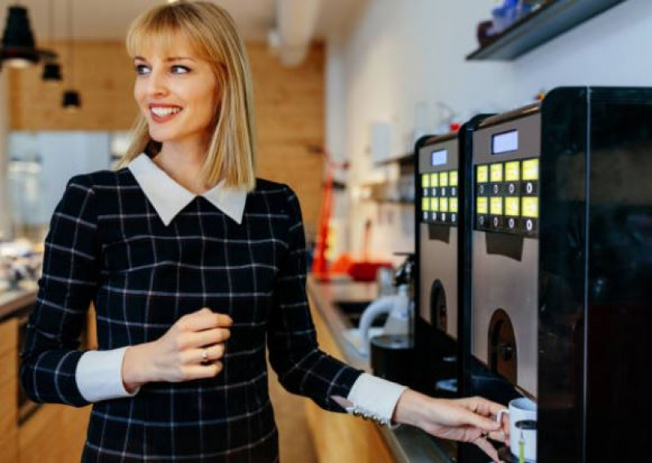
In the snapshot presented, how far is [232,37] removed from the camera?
124cm

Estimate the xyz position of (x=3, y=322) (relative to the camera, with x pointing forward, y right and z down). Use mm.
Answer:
(3309, -1381, 390)

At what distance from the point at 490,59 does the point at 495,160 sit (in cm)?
141

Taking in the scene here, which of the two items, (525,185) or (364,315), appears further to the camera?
(364,315)

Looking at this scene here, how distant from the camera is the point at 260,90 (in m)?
8.05

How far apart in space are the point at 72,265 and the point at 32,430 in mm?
2697

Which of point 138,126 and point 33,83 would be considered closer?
point 138,126

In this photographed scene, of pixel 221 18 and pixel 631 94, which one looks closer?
pixel 631 94

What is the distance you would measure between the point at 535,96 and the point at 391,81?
274cm

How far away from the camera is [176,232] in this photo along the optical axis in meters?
1.22

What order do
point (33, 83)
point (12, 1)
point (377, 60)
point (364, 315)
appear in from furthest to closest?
point (33, 83), point (12, 1), point (377, 60), point (364, 315)

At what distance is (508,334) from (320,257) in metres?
3.90

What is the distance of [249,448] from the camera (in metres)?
1.26

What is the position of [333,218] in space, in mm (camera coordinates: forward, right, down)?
(7875, 75, -137)

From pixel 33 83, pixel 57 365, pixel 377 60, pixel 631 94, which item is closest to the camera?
pixel 631 94

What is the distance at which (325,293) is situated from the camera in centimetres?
403

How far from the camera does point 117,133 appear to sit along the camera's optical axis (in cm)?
807

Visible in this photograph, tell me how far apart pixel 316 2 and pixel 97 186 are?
14.0 ft

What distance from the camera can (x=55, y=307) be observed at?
115cm

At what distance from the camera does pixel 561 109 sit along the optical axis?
0.87m

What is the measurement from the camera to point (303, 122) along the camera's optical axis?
26.9 feet

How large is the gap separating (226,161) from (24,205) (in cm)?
744

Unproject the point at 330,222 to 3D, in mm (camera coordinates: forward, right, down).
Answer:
(6594, 42, -73)
